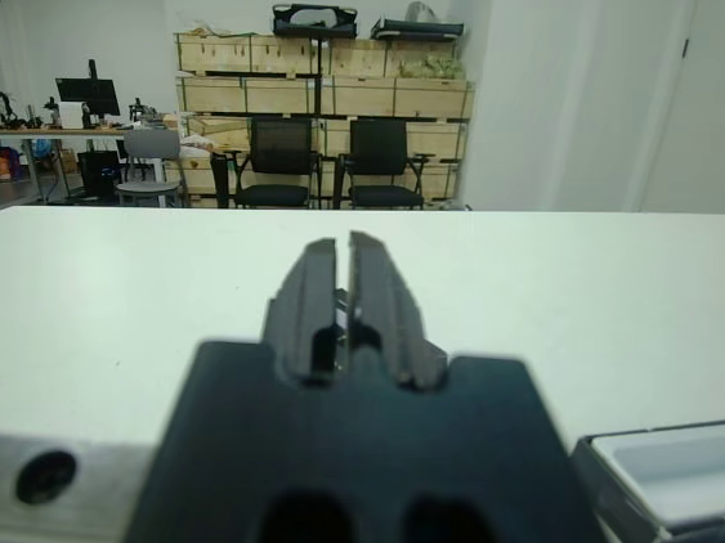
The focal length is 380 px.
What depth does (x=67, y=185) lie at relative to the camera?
3.27m

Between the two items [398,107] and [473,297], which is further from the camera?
[398,107]

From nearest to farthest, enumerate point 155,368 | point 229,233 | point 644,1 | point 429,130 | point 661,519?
point 661,519 → point 155,368 → point 229,233 → point 644,1 → point 429,130

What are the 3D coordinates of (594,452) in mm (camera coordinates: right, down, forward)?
(103, 81, 172)

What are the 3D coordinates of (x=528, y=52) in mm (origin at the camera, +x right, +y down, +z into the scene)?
(1050, -1393, 2488)

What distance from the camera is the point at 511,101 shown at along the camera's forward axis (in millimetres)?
2656

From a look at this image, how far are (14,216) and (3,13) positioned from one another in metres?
4.89

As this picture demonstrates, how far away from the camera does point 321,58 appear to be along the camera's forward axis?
3317mm

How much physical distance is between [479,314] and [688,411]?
0.16m

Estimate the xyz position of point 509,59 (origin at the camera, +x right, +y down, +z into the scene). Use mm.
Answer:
(974, -1410, 2608)

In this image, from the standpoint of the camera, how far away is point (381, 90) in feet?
10.84

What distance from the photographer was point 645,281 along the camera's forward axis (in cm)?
44.4

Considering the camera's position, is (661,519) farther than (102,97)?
No

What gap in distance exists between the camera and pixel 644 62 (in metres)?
1.97

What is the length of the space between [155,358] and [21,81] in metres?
5.29

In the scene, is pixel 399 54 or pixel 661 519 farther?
pixel 399 54

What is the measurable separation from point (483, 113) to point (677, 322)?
285.0 centimetres

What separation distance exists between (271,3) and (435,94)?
1.66 metres

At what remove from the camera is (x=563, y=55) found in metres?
2.31

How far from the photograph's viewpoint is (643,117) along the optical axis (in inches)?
79.77

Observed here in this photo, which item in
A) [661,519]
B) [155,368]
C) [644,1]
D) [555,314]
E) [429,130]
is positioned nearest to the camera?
[661,519]

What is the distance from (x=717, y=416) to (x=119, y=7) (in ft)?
16.19

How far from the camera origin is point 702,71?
67.22 inches
